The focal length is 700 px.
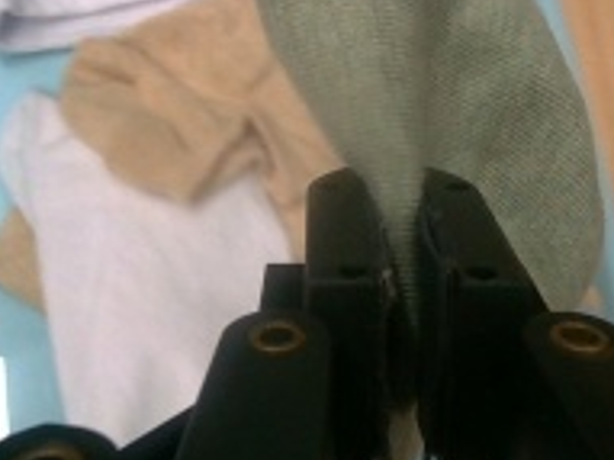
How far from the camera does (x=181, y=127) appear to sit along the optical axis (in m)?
0.228

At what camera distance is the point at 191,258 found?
224 millimetres

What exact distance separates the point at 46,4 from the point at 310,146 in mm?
105

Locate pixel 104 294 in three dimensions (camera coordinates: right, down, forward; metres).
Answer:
(-0.062, 0.019, 0.216)

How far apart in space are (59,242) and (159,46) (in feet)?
0.254

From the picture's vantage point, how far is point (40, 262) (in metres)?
0.219

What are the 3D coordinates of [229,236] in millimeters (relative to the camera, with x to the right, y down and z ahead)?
(-25, 2, 230)

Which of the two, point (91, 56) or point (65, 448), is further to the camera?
point (91, 56)

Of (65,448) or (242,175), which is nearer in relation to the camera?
(65,448)

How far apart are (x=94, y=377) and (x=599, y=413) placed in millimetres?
177

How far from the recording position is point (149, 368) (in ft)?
0.702

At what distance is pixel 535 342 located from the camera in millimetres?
71

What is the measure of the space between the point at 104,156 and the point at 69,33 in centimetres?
5.3

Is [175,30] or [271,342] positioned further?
[175,30]

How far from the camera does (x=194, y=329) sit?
8.64 inches

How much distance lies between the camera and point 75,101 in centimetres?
23.2

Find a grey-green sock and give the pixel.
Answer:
(432, 78)

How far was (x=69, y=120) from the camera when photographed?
0.754ft
